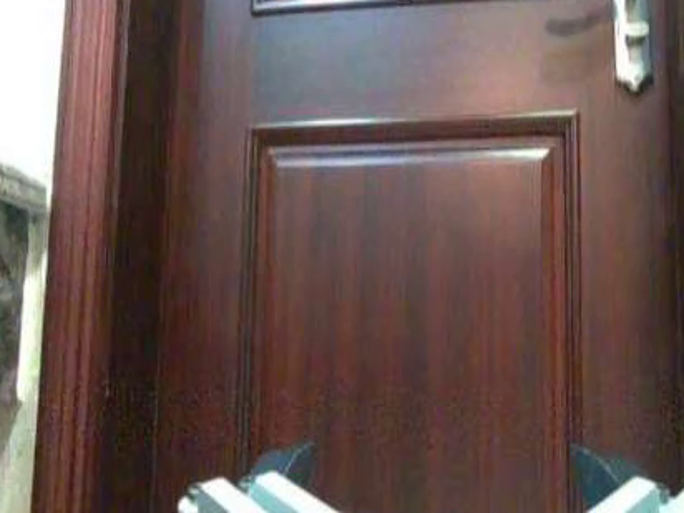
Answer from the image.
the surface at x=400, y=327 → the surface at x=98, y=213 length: 36.9 centimetres
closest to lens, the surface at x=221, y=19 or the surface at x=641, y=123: the surface at x=641, y=123
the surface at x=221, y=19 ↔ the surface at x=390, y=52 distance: 24.5 centimetres
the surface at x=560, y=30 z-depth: 65.6 centimetres
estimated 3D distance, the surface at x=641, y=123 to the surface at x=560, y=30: 13.6 centimetres
